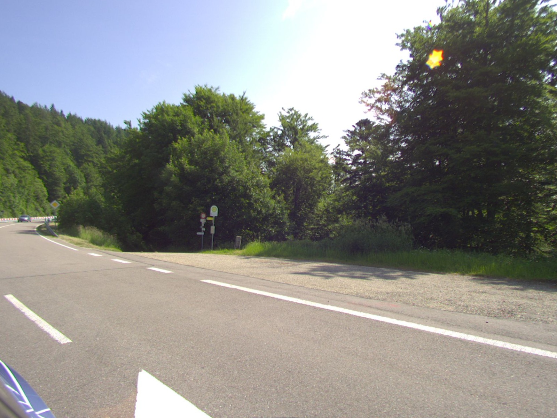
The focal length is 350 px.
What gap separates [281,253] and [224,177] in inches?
360

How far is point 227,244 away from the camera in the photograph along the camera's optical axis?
76.9 ft

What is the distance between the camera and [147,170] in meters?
37.1

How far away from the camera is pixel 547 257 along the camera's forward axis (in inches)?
619

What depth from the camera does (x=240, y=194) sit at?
78.4 feet

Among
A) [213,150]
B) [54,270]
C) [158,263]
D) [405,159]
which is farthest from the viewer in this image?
[405,159]

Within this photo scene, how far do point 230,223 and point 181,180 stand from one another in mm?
4576

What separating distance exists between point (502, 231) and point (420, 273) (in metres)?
10.7

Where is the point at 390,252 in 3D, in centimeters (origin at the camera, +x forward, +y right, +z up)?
(1597, 521, -196)

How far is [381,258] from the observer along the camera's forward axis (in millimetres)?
15724

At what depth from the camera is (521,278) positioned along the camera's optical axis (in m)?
11.9

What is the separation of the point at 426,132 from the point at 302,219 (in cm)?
1335

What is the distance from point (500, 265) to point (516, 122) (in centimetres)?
1487

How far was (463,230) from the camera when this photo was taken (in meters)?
20.6

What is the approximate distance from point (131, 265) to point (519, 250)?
62.4ft

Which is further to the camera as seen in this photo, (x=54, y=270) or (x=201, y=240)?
(x=201, y=240)

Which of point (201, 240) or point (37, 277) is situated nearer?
point (37, 277)

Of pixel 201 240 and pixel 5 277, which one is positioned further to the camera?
pixel 201 240

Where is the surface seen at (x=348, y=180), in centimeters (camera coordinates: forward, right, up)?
(5791, 1170, 455)

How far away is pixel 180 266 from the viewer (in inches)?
480

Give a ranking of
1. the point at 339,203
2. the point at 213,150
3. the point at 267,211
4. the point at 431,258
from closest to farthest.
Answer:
the point at 431,258 < the point at 267,211 < the point at 213,150 < the point at 339,203

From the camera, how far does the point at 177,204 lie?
24.2 meters

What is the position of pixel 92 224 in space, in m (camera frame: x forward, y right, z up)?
(33.99, -17.85, -1.45)
